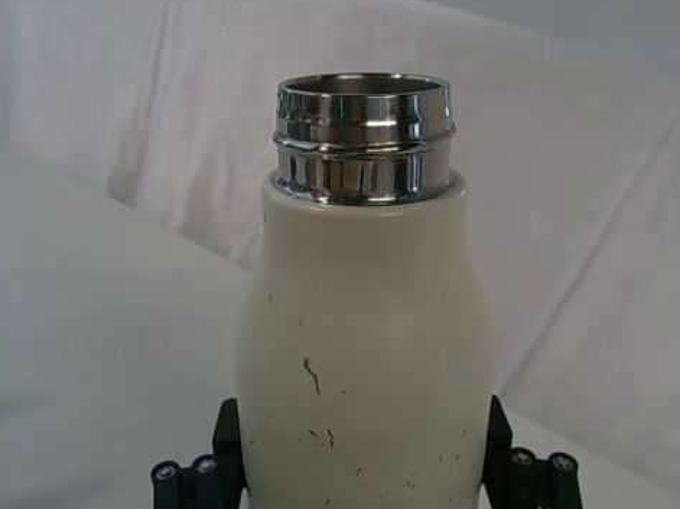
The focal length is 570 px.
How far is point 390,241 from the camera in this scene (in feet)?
0.40

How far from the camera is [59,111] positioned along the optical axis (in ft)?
2.57

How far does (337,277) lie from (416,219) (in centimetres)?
2.1

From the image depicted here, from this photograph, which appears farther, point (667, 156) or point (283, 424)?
point (667, 156)

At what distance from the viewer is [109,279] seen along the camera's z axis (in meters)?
0.53

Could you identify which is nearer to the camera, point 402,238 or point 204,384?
point 402,238

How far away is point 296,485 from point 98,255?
48.0cm

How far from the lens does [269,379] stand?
0.14 meters

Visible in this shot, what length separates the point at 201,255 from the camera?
621 millimetres

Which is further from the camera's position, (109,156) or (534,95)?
(109,156)

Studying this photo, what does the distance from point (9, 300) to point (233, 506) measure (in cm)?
38.9

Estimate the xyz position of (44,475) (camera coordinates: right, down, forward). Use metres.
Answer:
(-0.167, 0.124, 0.323)

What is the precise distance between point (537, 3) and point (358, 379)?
711 mm

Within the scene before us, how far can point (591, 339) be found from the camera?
512mm

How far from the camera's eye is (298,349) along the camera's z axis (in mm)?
134

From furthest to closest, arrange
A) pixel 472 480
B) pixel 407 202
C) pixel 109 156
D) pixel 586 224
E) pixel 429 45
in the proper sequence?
1. pixel 109 156
2. pixel 429 45
3. pixel 586 224
4. pixel 472 480
5. pixel 407 202

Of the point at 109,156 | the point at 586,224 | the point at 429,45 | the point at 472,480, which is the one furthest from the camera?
the point at 109,156

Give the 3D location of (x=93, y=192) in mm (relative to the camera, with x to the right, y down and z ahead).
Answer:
(-305, -77, 696)

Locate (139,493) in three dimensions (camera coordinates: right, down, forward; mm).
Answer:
(-115, 137, 329)

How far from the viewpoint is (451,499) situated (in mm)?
148

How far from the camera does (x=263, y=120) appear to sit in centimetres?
63.3

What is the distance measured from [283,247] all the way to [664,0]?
694 millimetres

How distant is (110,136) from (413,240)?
722 millimetres
